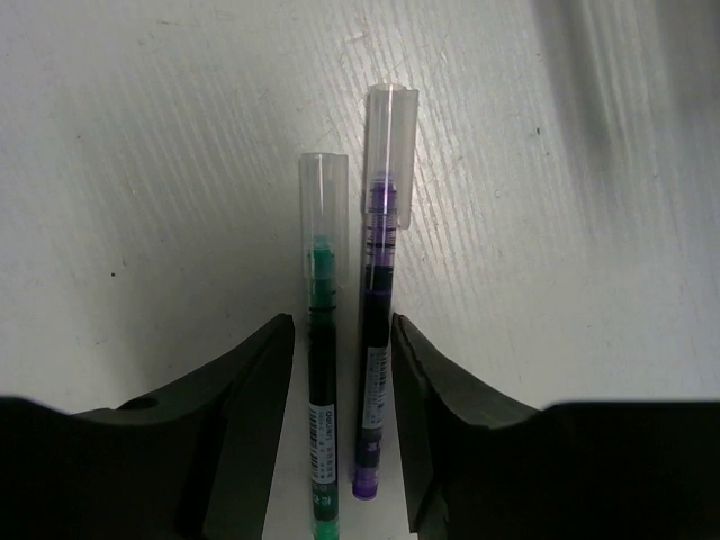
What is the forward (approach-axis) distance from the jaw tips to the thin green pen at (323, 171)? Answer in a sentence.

The axial distance from the jaws to the thin green pen at (323, 171) is 1.4 inches.

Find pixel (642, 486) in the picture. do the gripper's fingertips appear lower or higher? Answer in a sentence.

The gripper's fingertips are higher in the picture.

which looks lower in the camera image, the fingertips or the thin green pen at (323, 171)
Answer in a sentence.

In the camera image, the fingertips appear lower than the thin green pen at (323, 171).

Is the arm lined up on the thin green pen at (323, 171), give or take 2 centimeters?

no

